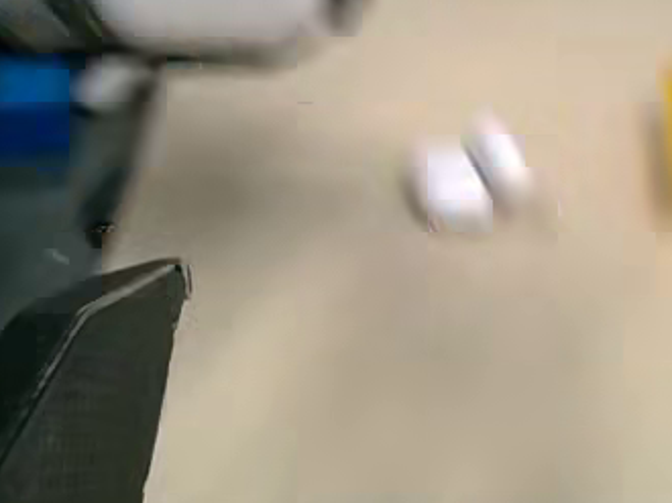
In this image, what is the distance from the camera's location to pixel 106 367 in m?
0.080

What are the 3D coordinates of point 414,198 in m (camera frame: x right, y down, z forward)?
(0.039, -0.026, 0.390)

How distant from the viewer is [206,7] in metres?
0.160

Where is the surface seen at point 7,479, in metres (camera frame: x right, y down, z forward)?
(-0.024, 0.017, 0.063)

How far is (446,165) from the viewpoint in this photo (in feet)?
1.236

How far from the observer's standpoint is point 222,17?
0.161 m

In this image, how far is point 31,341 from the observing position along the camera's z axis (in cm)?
7.3

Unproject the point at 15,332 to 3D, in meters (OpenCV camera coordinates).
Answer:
(-0.028, 0.007, 0.075)

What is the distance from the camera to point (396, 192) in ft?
1.298

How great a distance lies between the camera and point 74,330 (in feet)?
0.242

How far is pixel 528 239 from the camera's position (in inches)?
14.43

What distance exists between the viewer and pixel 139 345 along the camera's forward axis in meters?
0.089
